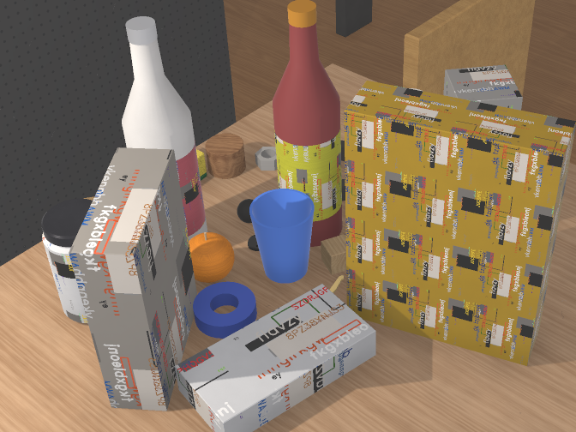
* **more remote of the block located at (334,254) and the box located at (137,277):** the block
* **more remote of the bottle located at (309,125) and pixel (73,192):** pixel (73,192)
* **more remote of pixel (531,139) and pixel (156,53):** pixel (156,53)
* **more remote of pixel (350,111) and pixel (85,329):** pixel (85,329)
* **measured depth of pixel (333,412):** 915mm
